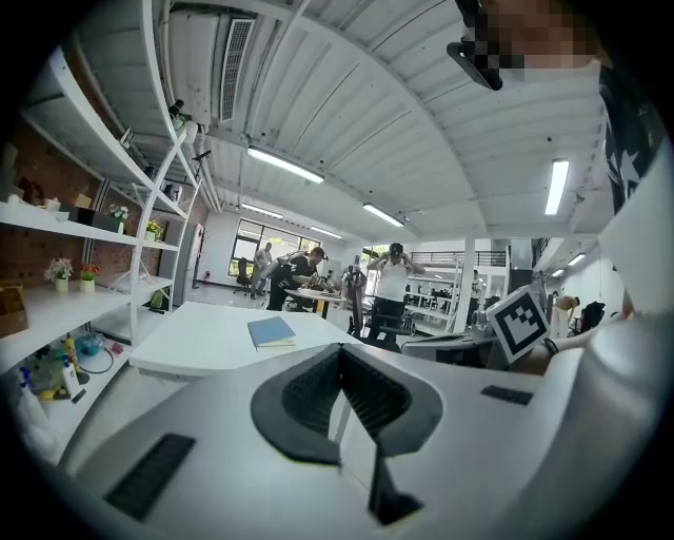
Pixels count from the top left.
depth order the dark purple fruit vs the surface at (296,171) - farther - Not in view
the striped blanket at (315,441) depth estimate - No striped blanket in this image
